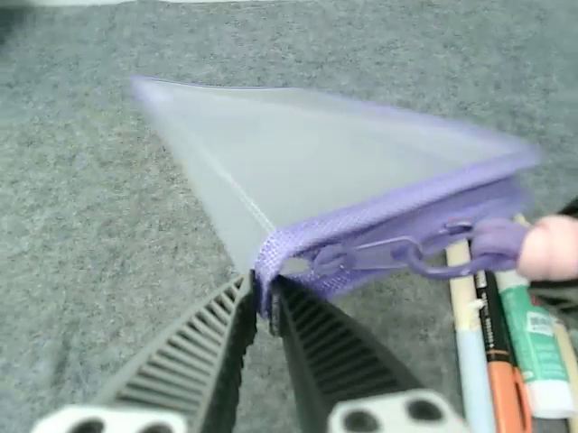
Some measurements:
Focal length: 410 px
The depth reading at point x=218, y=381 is 0.081 m.
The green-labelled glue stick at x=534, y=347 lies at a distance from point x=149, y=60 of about 0.344 m.
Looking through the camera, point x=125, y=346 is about 0.210 m away.
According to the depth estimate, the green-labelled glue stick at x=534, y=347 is 0.194 m from the camera.
